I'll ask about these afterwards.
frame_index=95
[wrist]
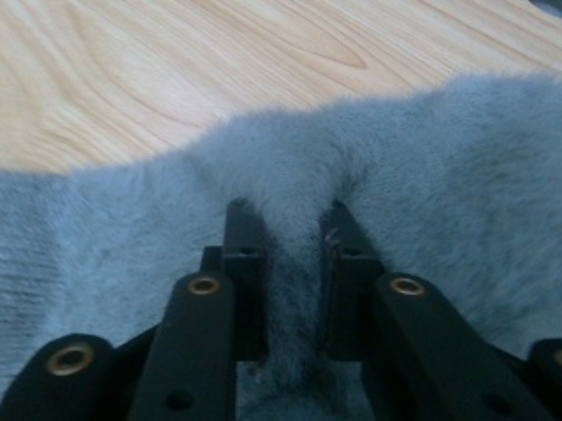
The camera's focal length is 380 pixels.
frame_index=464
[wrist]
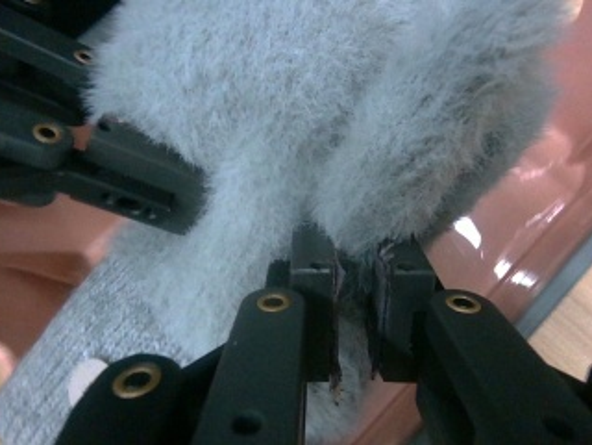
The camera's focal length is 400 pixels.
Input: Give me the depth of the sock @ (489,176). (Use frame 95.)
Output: From where the picture was taken, the sock @ (489,176) is about 12.4 cm away.
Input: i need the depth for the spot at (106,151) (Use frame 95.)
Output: The spot at (106,151) appears at a camera distance of 13.8 cm.
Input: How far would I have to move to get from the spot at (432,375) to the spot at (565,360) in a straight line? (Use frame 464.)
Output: The spot at (432,375) and the spot at (565,360) sit about 13.3 cm from each other.
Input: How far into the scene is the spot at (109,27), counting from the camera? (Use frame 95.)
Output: In camera coordinates, the spot at (109,27) has a depth of 16.3 cm.
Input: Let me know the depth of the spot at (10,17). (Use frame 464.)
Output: From where the picture was taken, the spot at (10,17) is about 9.9 cm away.
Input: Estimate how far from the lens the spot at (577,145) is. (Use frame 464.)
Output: The camera sees the spot at (577,145) at a depth of 18.7 cm.
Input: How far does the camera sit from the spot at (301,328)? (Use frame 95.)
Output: The estimated depth of the spot at (301,328) from the camera is 9.0 cm.
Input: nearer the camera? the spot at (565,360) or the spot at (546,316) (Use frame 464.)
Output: Of the spot at (565,360) and the spot at (546,316), the lower depth value goes to the spot at (546,316).
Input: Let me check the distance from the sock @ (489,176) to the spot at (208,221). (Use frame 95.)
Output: The direct distance between the sock @ (489,176) and the spot at (208,221) works out to 8.7 cm.
